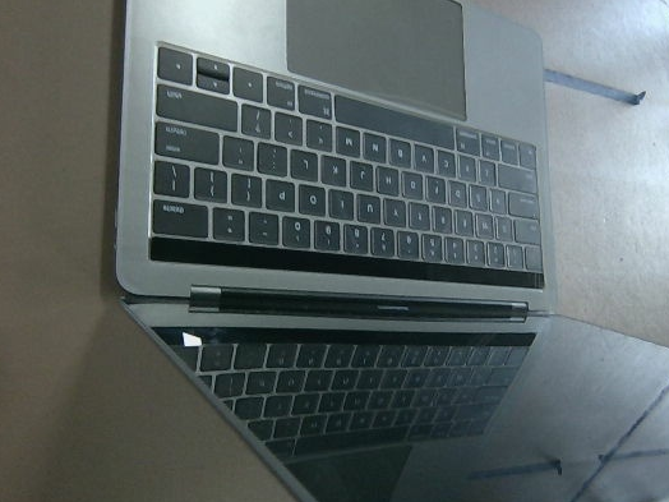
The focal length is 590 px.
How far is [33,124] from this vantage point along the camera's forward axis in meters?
0.267

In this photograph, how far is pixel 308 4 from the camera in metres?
0.347

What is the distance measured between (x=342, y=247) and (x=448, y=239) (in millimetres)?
82

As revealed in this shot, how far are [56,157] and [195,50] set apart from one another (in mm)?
87

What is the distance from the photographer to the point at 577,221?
467 millimetres

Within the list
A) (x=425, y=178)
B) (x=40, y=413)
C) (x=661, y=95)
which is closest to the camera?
(x=40, y=413)

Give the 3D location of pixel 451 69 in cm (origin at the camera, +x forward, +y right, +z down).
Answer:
(40.4, 7.9, -12.3)

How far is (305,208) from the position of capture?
325mm

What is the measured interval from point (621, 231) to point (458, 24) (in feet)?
0.746

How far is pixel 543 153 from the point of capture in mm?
444

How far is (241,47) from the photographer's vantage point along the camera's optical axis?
0.319 m

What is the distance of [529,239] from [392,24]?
0.174 metres

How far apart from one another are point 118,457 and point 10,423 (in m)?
0.046

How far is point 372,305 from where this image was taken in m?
0.341

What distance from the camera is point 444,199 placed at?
0.382m

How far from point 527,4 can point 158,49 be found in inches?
12.36

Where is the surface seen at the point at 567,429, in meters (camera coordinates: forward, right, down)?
(0.174, 0.070, 0.053)

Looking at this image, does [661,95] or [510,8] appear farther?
[661,95]

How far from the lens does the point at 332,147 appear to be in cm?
34.1

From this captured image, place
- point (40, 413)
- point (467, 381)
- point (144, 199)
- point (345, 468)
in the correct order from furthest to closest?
point (144, 199), point (40, 413), point (467, 381), point (345, 468)

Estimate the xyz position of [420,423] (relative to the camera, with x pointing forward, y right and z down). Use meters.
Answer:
(0.162, 0.024, 0.048)

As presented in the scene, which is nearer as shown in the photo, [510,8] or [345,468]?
[345,468]

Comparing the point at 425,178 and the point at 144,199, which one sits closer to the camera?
the point at 144,199
